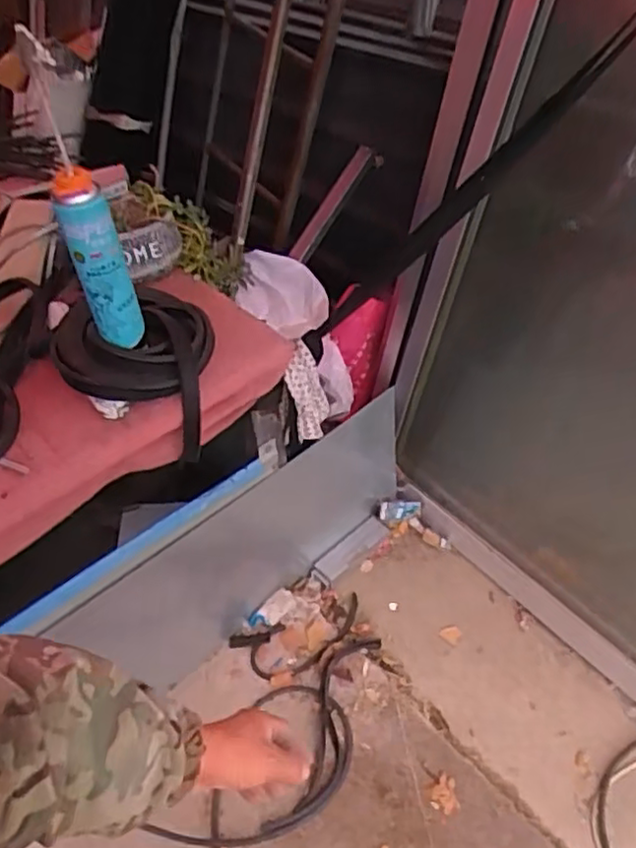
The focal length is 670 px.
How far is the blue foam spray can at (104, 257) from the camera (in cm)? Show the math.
Edges: (70, 167), (128, 350)
True span ≈ 25.7 cm
Span in the image = √((128 - 70)² + (350 - 167)²) = 192 px
Depth = focal length × true span / span in the image = 670 × 25.7 / 192 = 89.7 cm
